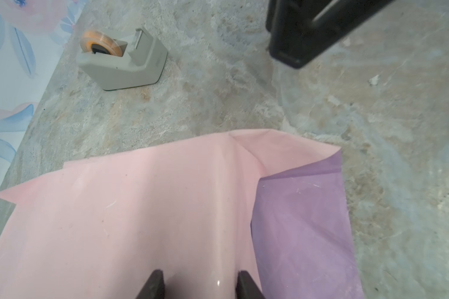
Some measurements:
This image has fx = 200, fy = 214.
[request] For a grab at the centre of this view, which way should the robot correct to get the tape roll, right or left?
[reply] left
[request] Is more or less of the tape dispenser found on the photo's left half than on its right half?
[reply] more
